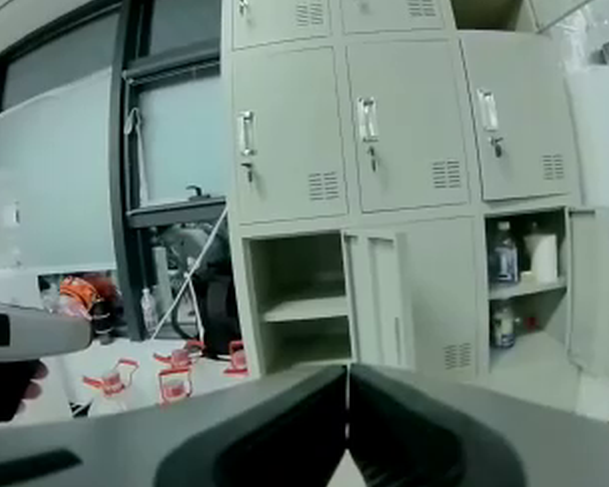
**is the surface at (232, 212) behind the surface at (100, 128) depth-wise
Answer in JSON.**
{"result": false}

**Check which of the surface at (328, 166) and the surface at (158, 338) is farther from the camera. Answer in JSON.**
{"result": "surface at (158, 338)"}

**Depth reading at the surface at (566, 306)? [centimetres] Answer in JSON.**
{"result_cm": 68.3}

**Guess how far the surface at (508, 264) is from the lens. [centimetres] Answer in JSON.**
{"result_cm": 71.0}

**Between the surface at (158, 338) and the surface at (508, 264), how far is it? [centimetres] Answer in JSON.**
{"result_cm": 173.7}

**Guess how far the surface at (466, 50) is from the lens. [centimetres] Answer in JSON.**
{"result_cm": 59.1}

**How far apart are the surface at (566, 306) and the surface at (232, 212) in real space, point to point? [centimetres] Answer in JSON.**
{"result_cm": 96.8}

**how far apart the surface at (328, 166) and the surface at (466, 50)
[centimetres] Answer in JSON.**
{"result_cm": 46.2}

